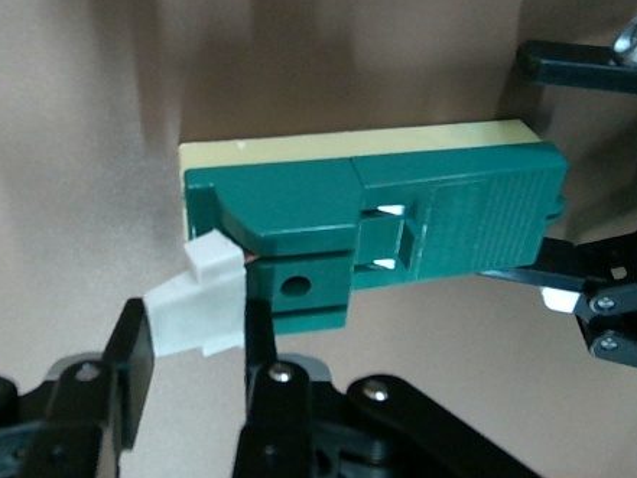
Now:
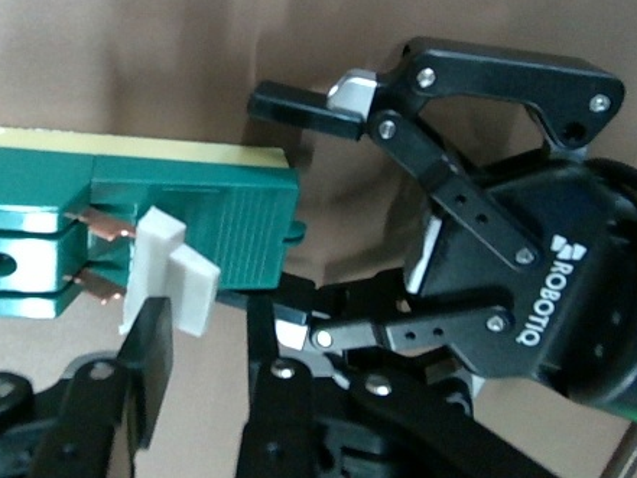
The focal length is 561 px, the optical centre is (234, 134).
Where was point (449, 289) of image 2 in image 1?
out of view
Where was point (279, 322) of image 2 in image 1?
[547, 290]
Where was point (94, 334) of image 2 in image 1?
hidden
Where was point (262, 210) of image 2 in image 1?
[534, 190]
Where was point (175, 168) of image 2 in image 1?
[438, 159]
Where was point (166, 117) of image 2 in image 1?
[408, 102]
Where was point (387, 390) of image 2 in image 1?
on the gripper
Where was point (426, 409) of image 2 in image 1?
on the gripper
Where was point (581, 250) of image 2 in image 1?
out of view
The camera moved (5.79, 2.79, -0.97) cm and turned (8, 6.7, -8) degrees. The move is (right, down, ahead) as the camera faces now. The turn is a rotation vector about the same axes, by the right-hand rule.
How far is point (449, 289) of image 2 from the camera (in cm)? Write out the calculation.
In image 1: out of view, so can't triangulate
Depth ≈ 17.9 cm
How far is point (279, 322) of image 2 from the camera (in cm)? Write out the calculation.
In image 1: (547, 290)
Lens distortion: small
With the camera's turn undone = (547, 290) rotated by (-8, -6.7, 8) degrees = (451, 405)
Disparity in x = 451 − 279 = 172 px
Pixels from centre = 451 − 234 = 217 px
Depth = (focal length × move right − pixels from centre × move ahead) ÷ disparity = (561 × 5.79 − 217 × (-0.97)) ÷ 172 = (3248.19 − (-210.49)) ÷ 172 = 3458.68 ÷ 172 = 20.1 cm
